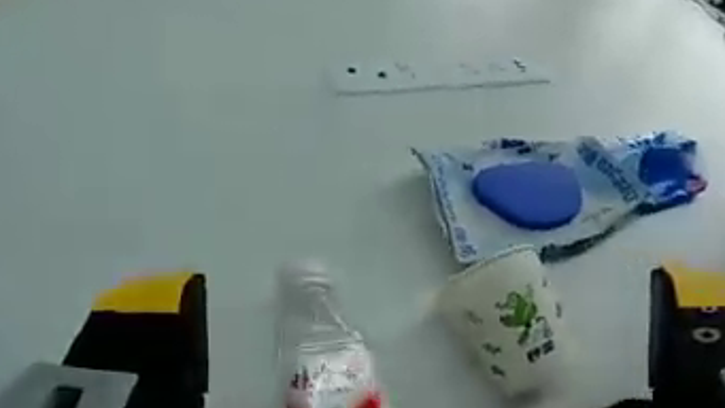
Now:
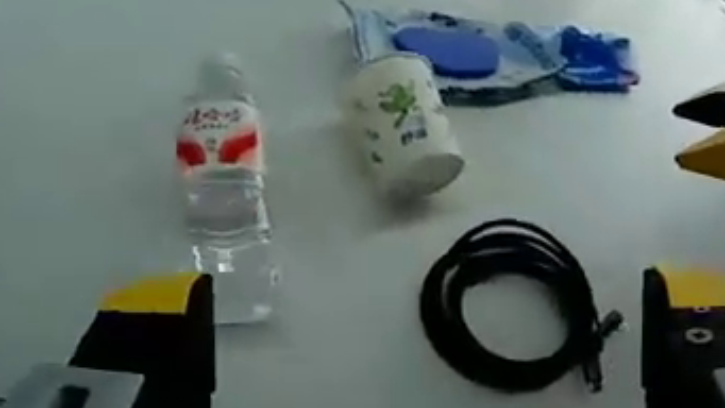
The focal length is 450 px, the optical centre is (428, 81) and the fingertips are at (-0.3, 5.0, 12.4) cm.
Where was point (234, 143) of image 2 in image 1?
out of view
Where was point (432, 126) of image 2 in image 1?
[556, 334]
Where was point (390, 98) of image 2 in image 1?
[510, 311]
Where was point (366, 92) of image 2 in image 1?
[479, 302]
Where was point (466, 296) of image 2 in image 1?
out of view
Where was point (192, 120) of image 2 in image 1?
[301, 383]
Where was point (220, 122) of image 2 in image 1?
[336, 384]
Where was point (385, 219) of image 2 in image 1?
out of view
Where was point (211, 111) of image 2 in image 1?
[322, 370]
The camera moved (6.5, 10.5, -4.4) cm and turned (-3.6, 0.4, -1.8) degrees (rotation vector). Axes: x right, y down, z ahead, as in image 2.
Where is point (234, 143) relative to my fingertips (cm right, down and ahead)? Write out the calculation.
Match in image 1: out of view, so can't triangulate
Estimated depth ≈ 21.7 cm
Right of the camera ≈ -10.1 cm
Down from the camera ≈ 3.2 cm
Offset = (right, down, depth) − fingertips = (-10.1, 3.2, 21.7) − (-0.3, 5.0, 12.4) = (-9.8, -1.8, 9.3) cm
Between the fingers? no
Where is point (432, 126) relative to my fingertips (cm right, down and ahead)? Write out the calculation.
Match in image 1: (556, 334)
Lens distortion: too large to triangulate
Estimated depth ≈ 27.3 cm
Right of the camera = (x − centre x) × depth / focal length = (432 − 428) × 27.3 / 450 = 0.2 cm
Down from the camera = (y − centre y) × depth / focal length = (126 − 81) × 27.3 / 450 = 2.7 cm
Offset = (right, down, depth) − fingertips = (0.2, 2.7, 27.3) − (-0.3, 5.0, 12.4) = (0.5, -2.3, 14.9) cm
Between the fingers? no
